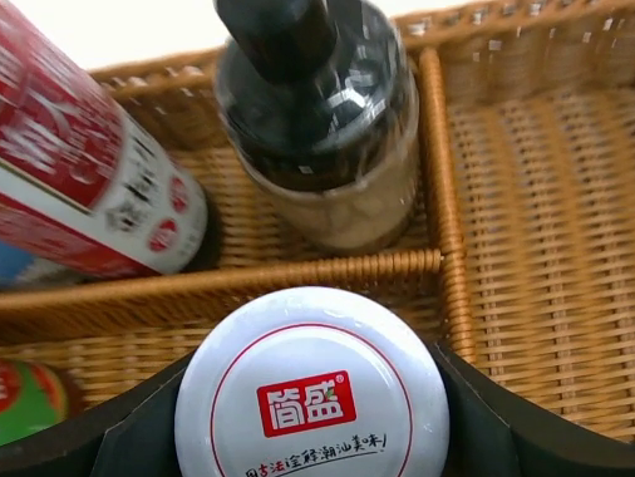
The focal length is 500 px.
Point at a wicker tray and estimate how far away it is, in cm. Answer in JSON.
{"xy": [567, 251], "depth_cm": 22.4}
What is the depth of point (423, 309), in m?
0.223
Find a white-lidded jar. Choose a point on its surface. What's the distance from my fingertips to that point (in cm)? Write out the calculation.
Where the fingertips would meet: at (320, 357), depth ≈ 14.9 cm
White-lidded jar: at (314, 417), depth ≈ 10.5 cm
Forward = object depth - fingertip depth = 10.5 - 14.9 = -4.4 cm
Right of the fingertips ≈ 0.0 cm
Down from the fingertips ≈ 0.7 cm
Total distance = √(forward² + right² + down²) = √((-4.4)² + 0.0² + 0.7²) = 4.5 cm
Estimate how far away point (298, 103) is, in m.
0.131
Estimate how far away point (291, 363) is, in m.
0.107
